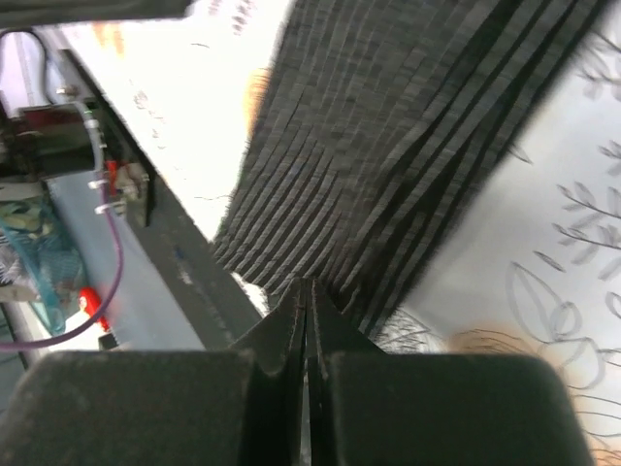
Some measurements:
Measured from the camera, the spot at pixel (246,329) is 26.3 cm away.
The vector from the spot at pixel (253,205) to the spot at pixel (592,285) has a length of 13.0 cm.
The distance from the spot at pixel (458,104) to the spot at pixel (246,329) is 20.5 cm.
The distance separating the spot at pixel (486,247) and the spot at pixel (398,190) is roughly 3.3 cm.
